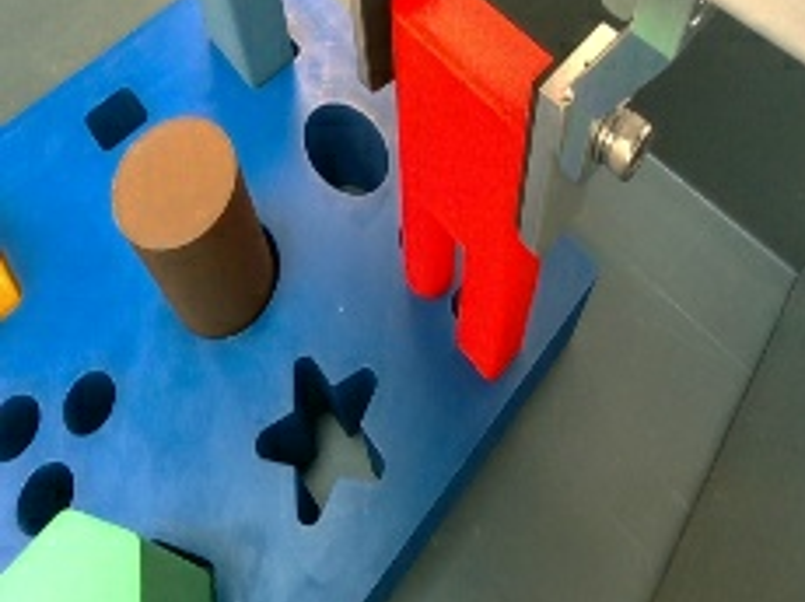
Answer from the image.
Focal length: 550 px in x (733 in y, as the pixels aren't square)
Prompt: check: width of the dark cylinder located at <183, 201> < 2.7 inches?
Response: yes

